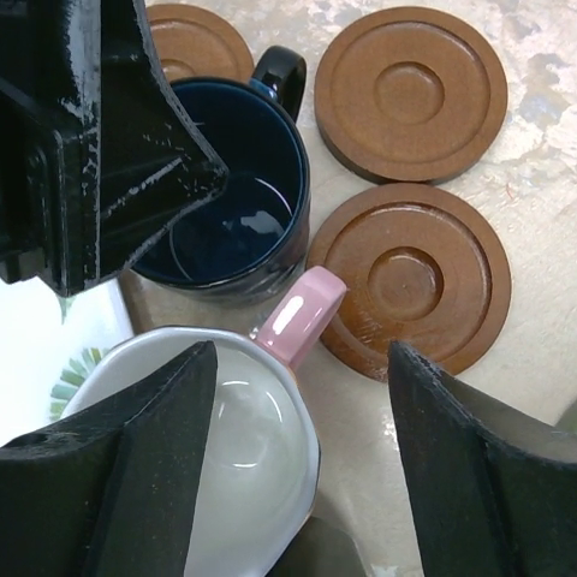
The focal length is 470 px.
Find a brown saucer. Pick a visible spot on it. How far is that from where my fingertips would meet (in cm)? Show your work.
Where the fingertips would meet: pixel (300, 352), depth ≈ 14.9 cm
Brown saucer: pixel (411, 83), depth ≈ 27.3 cm
Forward = object depth - fingertip depth = 27.3 - 14.9 = 12.4 cm
Right of the fingertips ≈ 6.3 cm
Down from the fingertips ≈ -14.1 cm
Distance = √(forward² + right² + down²) = √(12.4² + 6.3² + (-14.1)²) = 19.8 cm
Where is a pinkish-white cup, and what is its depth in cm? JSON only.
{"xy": [256, 493], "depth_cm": 15.7}
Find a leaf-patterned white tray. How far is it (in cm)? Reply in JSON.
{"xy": [3, 354], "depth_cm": 25.7}
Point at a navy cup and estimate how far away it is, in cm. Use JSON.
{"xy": [236, 249], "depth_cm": 26.3}
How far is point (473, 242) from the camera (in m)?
0.254
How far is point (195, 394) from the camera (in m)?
0.121
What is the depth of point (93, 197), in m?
0.117
